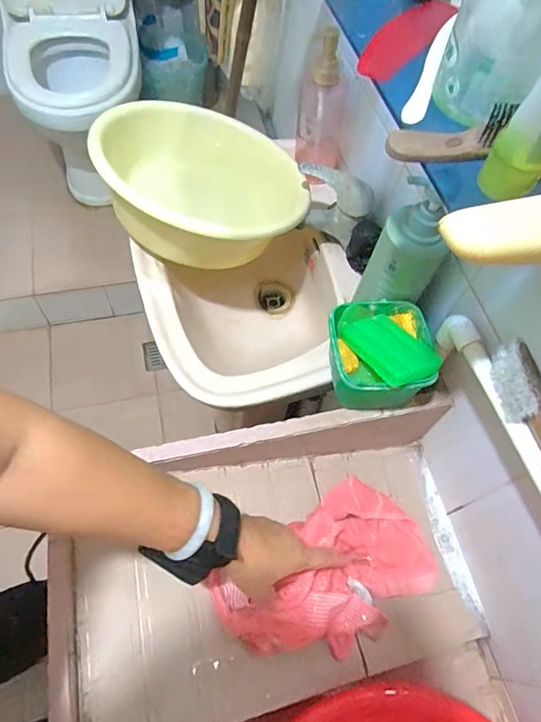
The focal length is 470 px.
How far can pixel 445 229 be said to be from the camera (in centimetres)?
31.9

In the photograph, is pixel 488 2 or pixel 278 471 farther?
pixel 278 471

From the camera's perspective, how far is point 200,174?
779 mm

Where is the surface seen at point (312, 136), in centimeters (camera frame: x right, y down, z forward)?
(6.4, -34.9, 73.2)

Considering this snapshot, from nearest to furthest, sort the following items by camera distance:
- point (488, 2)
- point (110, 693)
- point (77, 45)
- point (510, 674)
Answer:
point (488, 2) < point (110, 693) < point (510, 674) < point (77, 45)

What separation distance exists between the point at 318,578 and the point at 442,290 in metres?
0.355

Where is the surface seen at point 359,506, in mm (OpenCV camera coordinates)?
(118, 192, 627)

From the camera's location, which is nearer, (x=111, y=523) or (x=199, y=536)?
(x=111, y=523)

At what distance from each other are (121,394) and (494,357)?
3.851 feet

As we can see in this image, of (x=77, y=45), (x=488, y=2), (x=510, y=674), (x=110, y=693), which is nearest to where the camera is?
(x=488, y=2)

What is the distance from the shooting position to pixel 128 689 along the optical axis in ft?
1.493

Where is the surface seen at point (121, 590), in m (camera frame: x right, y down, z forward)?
(-0.154, 0.237, 0.490)

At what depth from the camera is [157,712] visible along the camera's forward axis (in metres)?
0.454

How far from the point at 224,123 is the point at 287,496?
59.4 cm

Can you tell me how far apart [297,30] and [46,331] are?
3.504ft

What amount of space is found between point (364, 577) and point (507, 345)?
0.328m

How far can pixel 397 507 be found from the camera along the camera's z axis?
0.648 metres

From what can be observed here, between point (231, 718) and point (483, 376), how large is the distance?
1.385ft

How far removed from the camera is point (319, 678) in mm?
521

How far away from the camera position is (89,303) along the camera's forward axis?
1447 mm

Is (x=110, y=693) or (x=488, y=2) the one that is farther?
(x=110, y=693)

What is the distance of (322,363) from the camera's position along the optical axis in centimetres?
62.2

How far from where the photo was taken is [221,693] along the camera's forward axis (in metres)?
0.472
